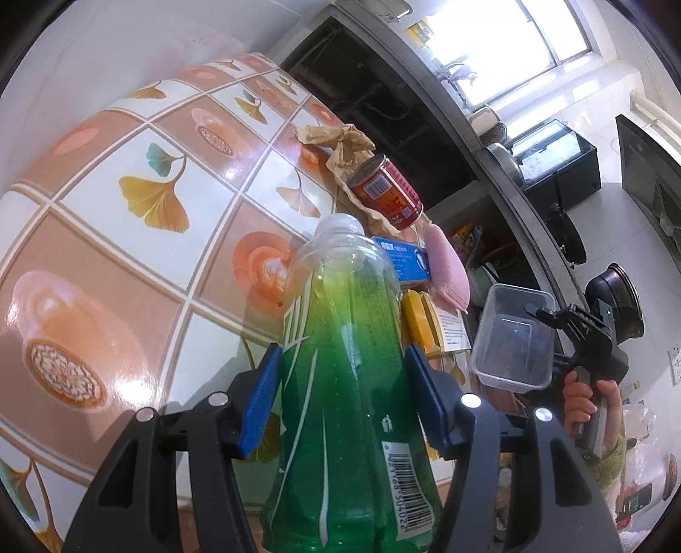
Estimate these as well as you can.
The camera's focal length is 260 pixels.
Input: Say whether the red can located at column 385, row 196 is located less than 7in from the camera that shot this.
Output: nope
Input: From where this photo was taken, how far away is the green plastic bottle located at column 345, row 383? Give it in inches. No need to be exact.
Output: Around 3in.
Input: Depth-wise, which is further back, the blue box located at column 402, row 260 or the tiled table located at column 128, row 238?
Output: Looks like the blue box.
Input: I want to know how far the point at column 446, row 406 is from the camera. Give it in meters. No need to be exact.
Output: About 0.07m.
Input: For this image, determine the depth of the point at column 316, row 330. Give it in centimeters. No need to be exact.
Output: It's about 10cm away.
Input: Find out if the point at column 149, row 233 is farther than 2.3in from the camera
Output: yep
